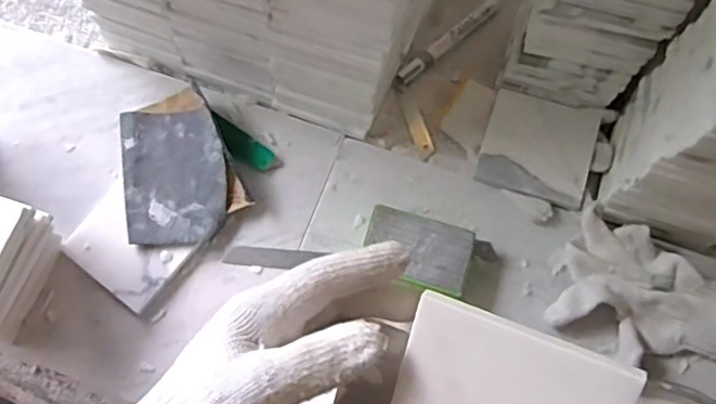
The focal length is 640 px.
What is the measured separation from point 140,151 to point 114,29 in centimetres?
14.5

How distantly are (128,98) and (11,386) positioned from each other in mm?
298

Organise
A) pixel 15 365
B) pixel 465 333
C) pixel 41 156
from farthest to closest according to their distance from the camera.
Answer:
1. pixel 41 156
2. pixel 15 365
3. pixel 465 333

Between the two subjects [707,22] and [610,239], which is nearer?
[707,22]

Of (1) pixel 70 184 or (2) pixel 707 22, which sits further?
(1) pixel 70 184

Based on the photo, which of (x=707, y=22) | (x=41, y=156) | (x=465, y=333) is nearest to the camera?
(x=465, y=333)

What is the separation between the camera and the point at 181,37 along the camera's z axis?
0.612m

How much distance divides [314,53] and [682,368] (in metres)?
0.419

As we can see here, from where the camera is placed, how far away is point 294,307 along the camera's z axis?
1.023 ft

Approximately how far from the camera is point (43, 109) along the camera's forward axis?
0.643 m

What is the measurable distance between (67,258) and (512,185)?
1.391ft

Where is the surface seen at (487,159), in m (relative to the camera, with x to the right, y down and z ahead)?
(0.124, -0.040, 0.615)

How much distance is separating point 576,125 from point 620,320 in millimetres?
192

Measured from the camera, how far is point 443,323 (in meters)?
0.304

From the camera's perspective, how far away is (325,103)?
0.616m

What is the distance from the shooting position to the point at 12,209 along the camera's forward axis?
0.498 m

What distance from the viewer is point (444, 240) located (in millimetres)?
565

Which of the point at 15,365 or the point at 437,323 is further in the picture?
the point at 15,365

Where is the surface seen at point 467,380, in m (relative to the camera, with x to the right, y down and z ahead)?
(0.051, 0.084, 0.301)

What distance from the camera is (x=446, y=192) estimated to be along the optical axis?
61.4 cm

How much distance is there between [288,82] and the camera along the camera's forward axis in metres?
0.611

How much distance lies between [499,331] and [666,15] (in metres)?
0.333

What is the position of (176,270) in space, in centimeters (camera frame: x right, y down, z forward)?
(-16.8, 6.3, 57.9)
